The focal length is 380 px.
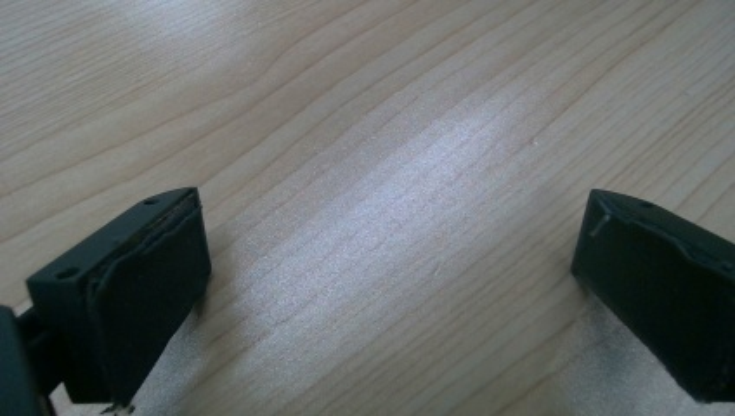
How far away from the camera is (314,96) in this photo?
118 mm

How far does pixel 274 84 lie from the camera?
11.9 centimetres

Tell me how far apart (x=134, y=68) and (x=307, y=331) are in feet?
0.332

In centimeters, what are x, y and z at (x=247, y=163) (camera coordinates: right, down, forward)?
(-3.5, -1.3, 10.8)

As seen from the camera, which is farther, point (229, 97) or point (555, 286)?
point (229, 97)

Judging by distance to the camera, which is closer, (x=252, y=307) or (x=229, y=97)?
(x=252, y=307)

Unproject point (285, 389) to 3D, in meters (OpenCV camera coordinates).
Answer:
(-0.019, 0.042, 0.087)

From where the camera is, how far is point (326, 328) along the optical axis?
0.301 ft

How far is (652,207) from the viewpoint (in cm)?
7.2

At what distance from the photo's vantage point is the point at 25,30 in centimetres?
12.6

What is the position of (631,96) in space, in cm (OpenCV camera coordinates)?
(8.5, -3.6, 12.0)

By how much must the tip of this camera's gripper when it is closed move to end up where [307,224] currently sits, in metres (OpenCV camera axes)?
(-0.026, 0.002, -0.010)

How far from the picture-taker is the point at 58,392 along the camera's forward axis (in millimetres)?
77

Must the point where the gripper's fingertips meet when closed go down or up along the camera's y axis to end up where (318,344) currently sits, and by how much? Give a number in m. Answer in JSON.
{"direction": "down", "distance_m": 0.031}

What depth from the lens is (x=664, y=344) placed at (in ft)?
0.209

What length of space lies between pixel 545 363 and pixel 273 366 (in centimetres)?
6.5

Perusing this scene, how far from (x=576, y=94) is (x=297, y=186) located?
9.3 cm

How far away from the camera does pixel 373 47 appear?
0.126 meters

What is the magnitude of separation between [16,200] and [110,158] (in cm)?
2.6

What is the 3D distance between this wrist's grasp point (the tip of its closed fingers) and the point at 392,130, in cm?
2.5

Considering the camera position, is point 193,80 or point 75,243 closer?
point 75,243

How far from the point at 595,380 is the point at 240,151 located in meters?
0.110

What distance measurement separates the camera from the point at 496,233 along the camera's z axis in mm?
102

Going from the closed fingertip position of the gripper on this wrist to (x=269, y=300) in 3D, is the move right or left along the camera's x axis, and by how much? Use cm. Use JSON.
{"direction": "left", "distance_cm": 3.4}

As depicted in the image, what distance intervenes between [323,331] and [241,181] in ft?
0.156
